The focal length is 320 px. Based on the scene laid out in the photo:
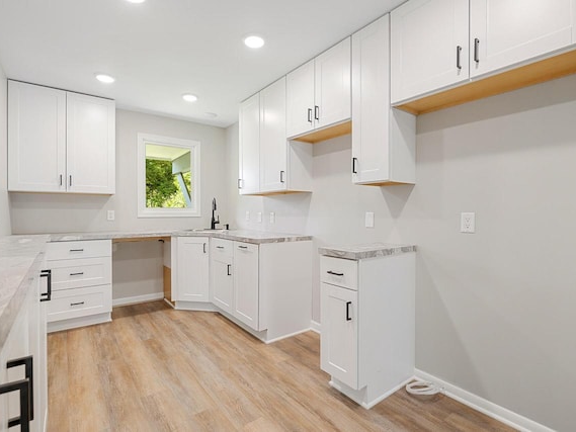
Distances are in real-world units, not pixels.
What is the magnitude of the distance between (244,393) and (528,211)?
76.9 inches

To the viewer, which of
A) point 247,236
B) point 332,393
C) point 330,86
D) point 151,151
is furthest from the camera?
point 151,151

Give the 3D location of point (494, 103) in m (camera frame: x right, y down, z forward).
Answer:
(1.18, -0.65, 1.89)

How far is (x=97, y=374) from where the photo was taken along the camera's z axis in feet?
7.28

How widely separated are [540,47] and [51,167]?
3954 mm

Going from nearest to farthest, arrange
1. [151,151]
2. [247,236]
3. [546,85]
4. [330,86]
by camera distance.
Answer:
[546,85] < [330,86] < [247,236] < [151,151]

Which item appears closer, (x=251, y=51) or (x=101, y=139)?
(x=251, y=51)

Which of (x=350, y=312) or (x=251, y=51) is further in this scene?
(x=251, y=51)

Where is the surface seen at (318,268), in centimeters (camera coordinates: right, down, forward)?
(29, 51, 311)

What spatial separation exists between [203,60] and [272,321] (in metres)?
2.34

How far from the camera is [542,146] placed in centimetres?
171

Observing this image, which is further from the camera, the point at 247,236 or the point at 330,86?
the point at 247,236

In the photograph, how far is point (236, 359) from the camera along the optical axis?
2.48m

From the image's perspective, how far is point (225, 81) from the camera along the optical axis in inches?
124

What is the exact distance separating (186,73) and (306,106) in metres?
1.18

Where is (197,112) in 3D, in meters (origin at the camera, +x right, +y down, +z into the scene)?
(-1.16, -1.32, 4.07)

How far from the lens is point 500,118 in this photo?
1.86 m

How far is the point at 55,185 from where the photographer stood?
3226 mm

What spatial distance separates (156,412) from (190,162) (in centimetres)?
337

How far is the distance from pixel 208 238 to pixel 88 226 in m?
1.48

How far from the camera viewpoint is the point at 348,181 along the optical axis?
277 centimetres

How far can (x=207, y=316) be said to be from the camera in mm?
3458

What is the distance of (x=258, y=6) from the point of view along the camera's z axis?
205cm
